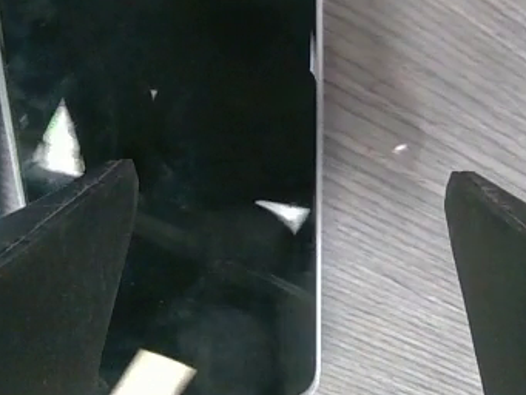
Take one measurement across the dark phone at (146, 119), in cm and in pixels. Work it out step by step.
Real size ≈ 7.7 cm
Edges: (9, 123), (318, 116)
Apparent size = sqrt((318 - 9)^2 + (123 - 116)^2) = 309 px
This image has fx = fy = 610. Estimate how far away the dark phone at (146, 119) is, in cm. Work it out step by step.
Distance from the camera = focal length * real size / apparent size = 610 * 7.7 / 309 = 15.2 cm
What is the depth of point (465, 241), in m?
0.133
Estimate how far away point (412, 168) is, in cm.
17.3
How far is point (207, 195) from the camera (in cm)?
16.1
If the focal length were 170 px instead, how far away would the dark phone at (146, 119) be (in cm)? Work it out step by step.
Distance from the camera = focal length * real size / apparent size = 170 * 7.7 / 309 = 4.2 cm
